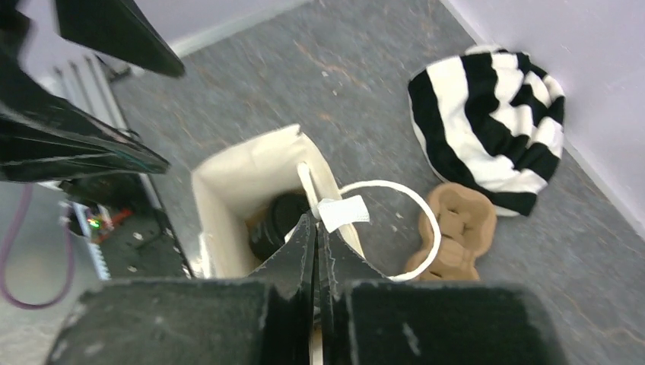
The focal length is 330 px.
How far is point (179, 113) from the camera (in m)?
0.628
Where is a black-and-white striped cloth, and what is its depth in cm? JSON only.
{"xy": [487, 99], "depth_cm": 55.6}
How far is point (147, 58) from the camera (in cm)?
22.9
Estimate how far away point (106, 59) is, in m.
0.665
